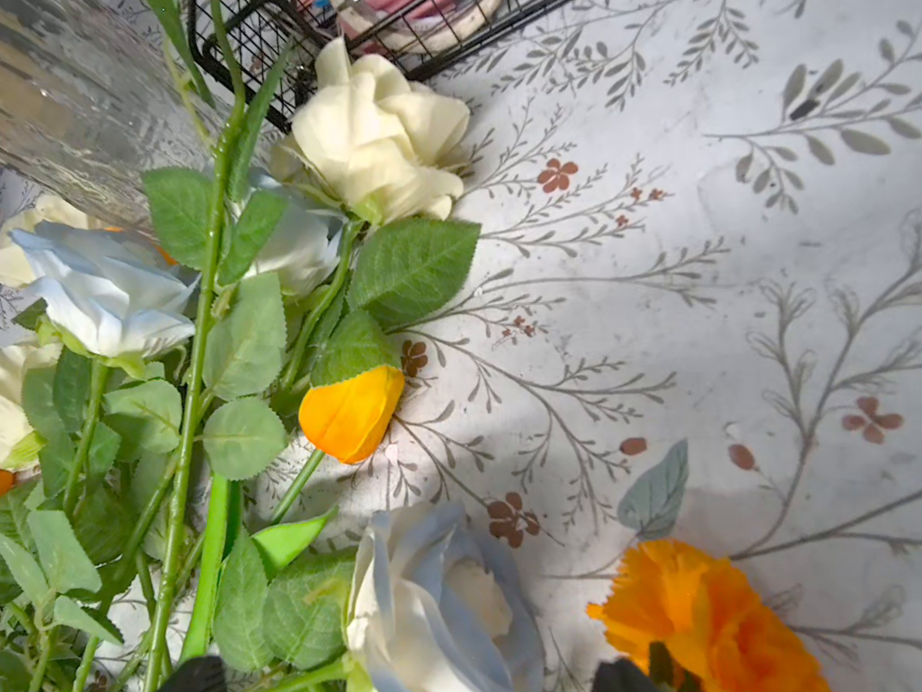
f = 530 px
**After turning the image 90 degrees clockwise, is the orange marigold above or below the white rose at 438,616?**
below

**Trading the positions of the white rose at 438,616 and the orange marigold, which of them, the orange marigold or the white rose at 438,616, moves to the left?**
the orange marigold

